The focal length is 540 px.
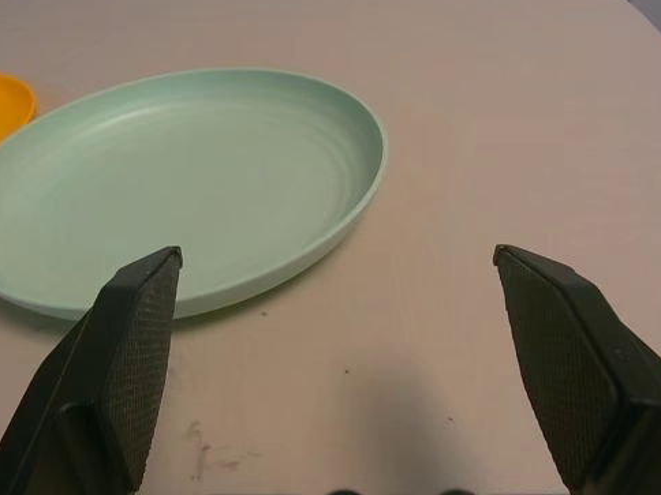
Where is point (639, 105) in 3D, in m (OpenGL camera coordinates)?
(0.166, 0.077, -0.298)

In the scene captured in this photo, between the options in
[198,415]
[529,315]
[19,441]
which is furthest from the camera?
[198,415]

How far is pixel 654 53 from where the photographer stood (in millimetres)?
346

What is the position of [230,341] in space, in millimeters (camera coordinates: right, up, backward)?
(-35, -33, -188)

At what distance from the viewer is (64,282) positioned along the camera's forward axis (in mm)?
203

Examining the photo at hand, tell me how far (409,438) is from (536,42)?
0.979 ft

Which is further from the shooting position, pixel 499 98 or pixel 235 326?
pixel 499 98

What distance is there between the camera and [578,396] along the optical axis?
0.092m

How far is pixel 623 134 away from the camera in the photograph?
27.7 centimetres

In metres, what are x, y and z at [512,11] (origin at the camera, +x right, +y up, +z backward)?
(0.136, 0.178, -0.407)

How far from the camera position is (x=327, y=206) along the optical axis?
236mm

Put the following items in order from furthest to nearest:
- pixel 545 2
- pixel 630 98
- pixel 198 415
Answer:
pixel 545 2, pixel 630 98, pixel 198 415

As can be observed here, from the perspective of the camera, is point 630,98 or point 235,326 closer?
point 235,326

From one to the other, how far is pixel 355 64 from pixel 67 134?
0.182 meters

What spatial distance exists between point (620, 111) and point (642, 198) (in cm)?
7.9

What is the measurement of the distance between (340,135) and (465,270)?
0.321ft

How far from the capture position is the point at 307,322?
0.194 metres

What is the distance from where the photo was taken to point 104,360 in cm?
8.5

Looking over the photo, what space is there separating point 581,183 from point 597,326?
176mm

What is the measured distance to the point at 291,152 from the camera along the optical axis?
263 millimetres

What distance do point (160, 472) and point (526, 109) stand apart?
253mm

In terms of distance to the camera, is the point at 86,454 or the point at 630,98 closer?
the point at 86,454

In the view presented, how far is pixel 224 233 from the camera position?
8.78 inches
